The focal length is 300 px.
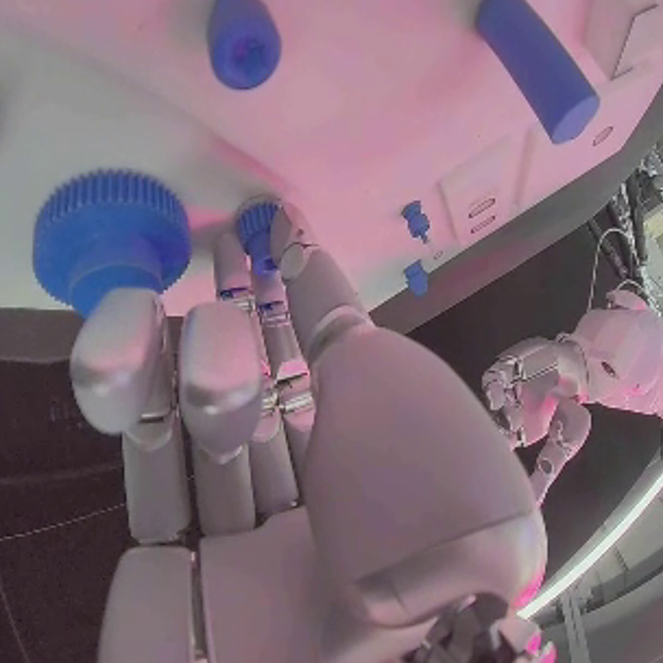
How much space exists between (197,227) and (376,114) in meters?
0.088

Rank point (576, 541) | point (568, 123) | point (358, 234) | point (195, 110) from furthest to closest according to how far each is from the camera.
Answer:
point (576, 541) → point (358, 234) → point (195, 110) → point (568, 123)

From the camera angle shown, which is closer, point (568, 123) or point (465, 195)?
point (568, 123)

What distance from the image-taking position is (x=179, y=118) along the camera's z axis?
0.078 meters

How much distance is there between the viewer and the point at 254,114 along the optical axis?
8.8 centimetres

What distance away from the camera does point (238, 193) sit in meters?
0.118

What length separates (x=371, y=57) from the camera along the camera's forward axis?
0.081 m

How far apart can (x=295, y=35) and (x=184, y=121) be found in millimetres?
41

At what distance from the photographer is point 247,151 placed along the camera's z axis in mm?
101

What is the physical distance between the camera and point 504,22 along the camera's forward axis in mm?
60

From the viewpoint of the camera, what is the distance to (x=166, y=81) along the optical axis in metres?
0.065

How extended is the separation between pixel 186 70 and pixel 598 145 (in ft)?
1.005

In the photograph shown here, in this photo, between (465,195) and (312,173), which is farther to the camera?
(465,195)

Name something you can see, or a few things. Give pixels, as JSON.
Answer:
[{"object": "small blue gear", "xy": [258, 225]}, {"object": "larger blue gear", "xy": [110, 234]}]

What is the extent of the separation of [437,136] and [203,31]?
0.112 metres

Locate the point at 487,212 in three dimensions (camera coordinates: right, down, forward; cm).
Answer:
(14.1, -8.7, 23.6)

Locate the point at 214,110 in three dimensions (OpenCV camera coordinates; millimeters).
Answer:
(-38, -56, 81)

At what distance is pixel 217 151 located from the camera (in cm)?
9.6
